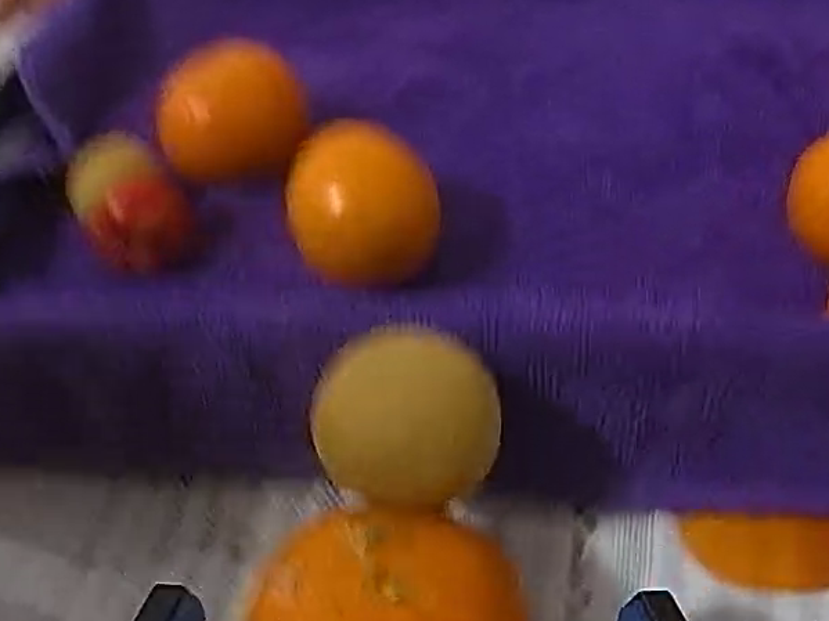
Compared with the yellow-green fruit at x=407, y=419, which side edge of the frame is the small red fruit at x=140, y=223 farther from, right or left?
right
If a caption for this image read 'the yellow-green fruit at x=407, y=419 is on the right, the small red fruit at x=140, y=223 is on the left', would the caption contain an error?
no
If a gradient fades the image to black at its top edge, which of the yellow-green fruit at x=407, y=419 or the small red fruit at x=140, y=223 would be dimmed more?
the small red fruit
